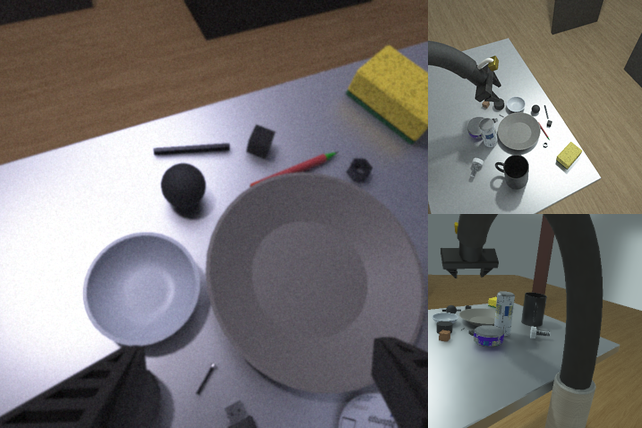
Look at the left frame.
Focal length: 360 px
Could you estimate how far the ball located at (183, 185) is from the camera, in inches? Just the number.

11.1

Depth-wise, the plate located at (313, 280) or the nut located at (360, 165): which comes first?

plate

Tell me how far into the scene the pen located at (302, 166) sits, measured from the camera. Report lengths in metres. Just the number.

0.326

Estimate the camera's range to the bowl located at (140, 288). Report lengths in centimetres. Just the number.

28.0

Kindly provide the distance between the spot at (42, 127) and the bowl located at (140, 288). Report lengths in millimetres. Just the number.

1050

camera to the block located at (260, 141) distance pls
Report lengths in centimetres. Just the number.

32.1

